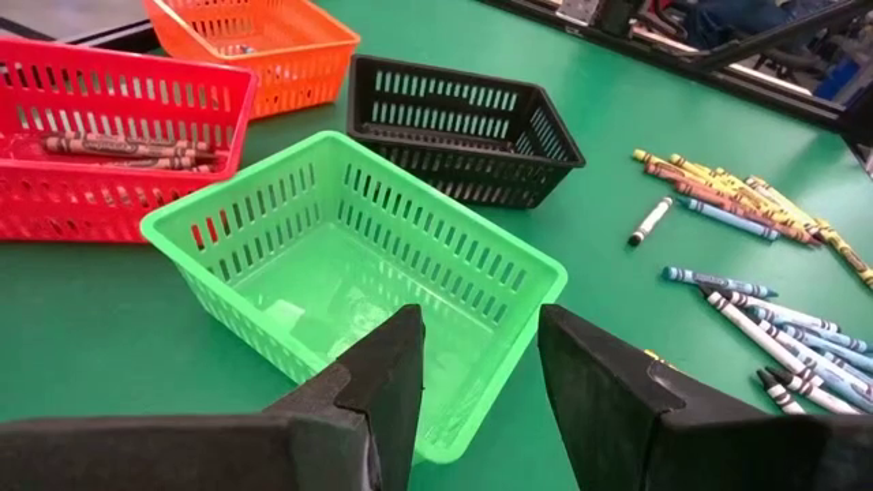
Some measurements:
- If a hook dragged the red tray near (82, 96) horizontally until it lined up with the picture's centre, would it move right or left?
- Right.
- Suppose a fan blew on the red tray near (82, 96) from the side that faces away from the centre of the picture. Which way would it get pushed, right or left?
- Right.
